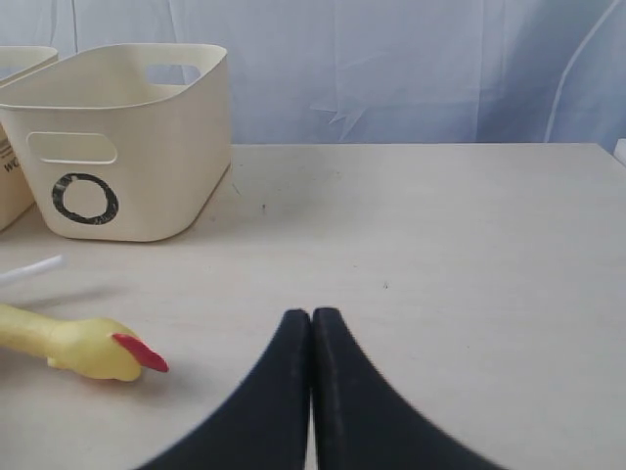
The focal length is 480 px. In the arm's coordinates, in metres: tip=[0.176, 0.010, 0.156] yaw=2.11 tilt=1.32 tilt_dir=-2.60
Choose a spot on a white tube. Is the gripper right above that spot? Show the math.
White tube: pixel (22, 273)
Where the gripper would land: below the picture
Offset right in the picture ≈ -0.238 m
Offset up in the picture ≈ 0.227 m
Picture right, in the arm's axes = (cos(yaw), sin(yaw)) = (cos(2.11), sin(2.11)) = (-0.513, 0.858)
Picture up, in the arm's axes = (-sin(yaw), cos(yaw)) = (-0.858, -0.513)
Move = offset right × picture right + offset up × picture up = -0.238 × (-0.513, 0.858) + 0.227 × (-0.858, -0.513) = (-0.073, -0.321) m
New position = tip + move = (0.176, 0.010) + (-0.073, -0.321) = (0.103, -0.311) m
Length of the move = √((-0.073)² + (-0.321)²) = 0.329 m
Lined up (within 0.02 m)? 0.329 ≥ 0.02, so no
